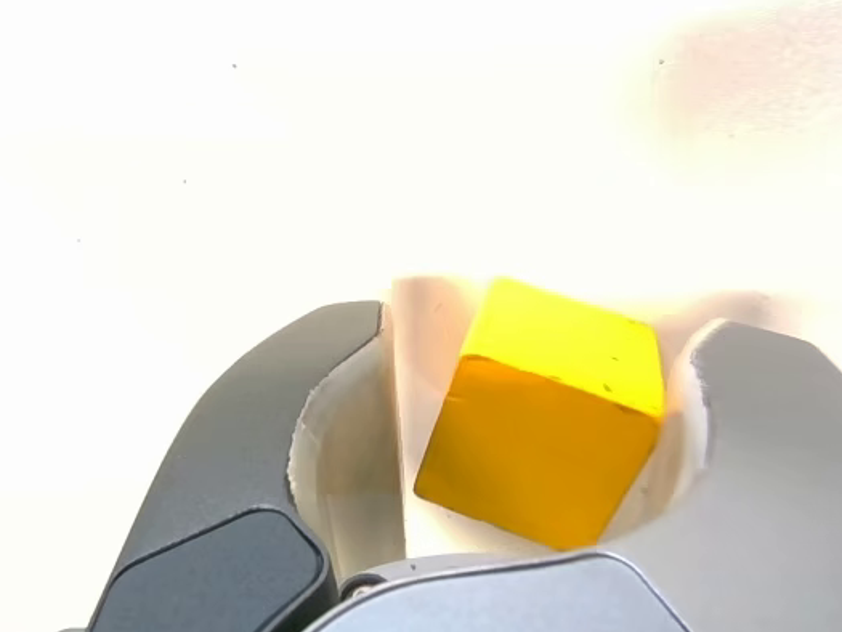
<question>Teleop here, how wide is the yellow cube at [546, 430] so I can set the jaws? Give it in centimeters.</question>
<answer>Close to 3.8 centimeters.</answer>
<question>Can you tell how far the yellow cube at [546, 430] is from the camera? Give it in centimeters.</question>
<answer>Somewhere near 11.8 centimeters.</answer>
